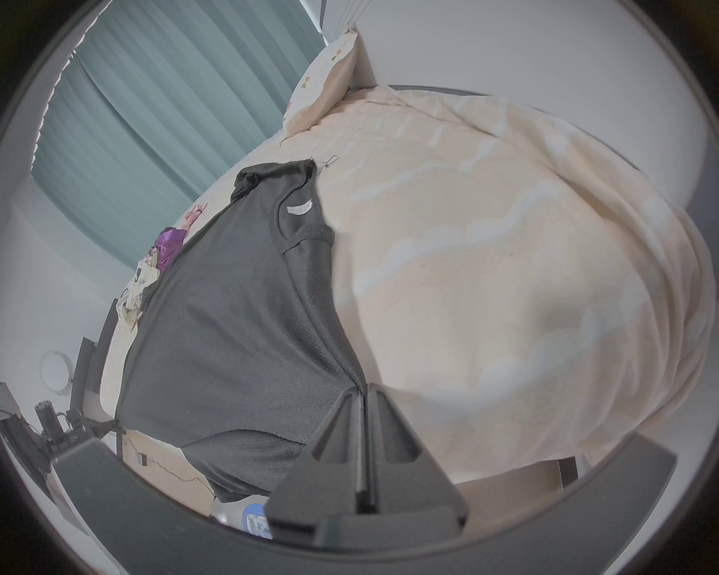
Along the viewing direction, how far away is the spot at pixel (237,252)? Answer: around 8.4 inches
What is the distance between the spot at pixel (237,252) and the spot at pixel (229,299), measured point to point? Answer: around 2.8 inches
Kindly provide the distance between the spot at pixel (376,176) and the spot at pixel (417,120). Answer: around 6.3 inches
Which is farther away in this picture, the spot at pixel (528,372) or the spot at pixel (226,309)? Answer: the spot at pixel (226,309)
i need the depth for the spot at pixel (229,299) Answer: around 6.8 inches
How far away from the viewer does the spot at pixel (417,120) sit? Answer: around 8.7 inches
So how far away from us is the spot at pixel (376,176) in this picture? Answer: around 6.6 inches
